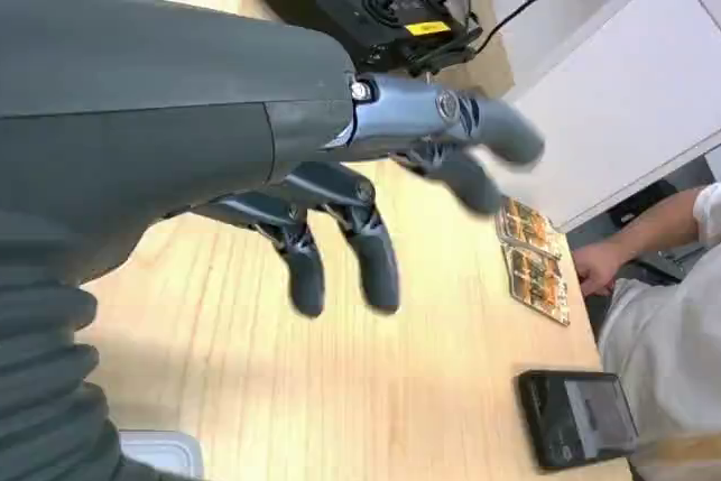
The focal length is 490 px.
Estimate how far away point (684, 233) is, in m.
0.800
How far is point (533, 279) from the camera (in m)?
0.474
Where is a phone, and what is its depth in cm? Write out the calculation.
Location: (580, 418)
Opposite edges: (566, 370), (589, 464)
Span in the image = sqrt((589 - 566)^2 + (464 - 370)^2) = 97 px
Actual span: about 7.8 cm
Distance from the camera = focal length * actual span / span in the image = 490 * 7.8 / 97 = 39.4 cm
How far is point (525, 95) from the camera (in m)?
0.396
